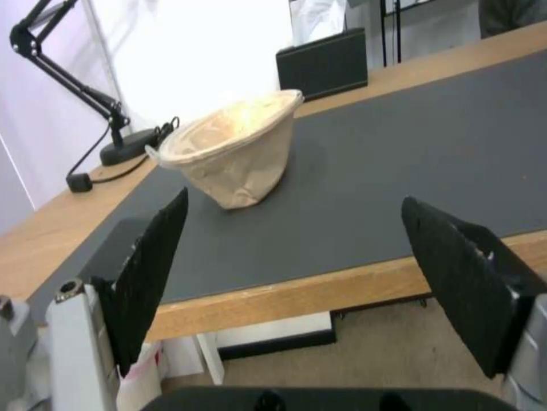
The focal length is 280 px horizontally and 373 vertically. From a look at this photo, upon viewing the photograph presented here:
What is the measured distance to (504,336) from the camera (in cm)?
7.5

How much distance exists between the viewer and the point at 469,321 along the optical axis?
87 millimetres

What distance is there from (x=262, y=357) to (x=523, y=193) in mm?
1093

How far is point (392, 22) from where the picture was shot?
2418mm

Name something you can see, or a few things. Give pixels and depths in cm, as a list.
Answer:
- bowl [236, 148]: 24.4 cm
- dark grey mat [399, 165]: 30.0 cm

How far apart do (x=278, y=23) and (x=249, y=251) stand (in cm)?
63.6

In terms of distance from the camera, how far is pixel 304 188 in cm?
31.4

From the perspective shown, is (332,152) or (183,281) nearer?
(183,281)

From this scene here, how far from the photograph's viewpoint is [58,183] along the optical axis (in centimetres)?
89.4

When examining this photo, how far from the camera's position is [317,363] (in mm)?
1088

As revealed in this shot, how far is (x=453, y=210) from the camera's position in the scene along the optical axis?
222 millimetres

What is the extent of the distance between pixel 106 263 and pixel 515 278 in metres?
0.118

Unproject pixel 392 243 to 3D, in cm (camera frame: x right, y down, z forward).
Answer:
(9.0, 2.2, 21.2)

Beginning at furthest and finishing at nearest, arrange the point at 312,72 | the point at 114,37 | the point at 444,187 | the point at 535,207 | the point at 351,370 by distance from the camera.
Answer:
the point at 351,370 → the point at 114,37 → the point at 312,72 → the point at 444,187 → the point at 535,207

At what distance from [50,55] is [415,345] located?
1378 millimetres

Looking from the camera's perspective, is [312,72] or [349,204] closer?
[349,204]

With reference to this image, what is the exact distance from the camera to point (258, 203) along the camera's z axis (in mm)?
314

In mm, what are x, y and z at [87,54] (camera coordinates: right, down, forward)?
(-519, -314, 768)
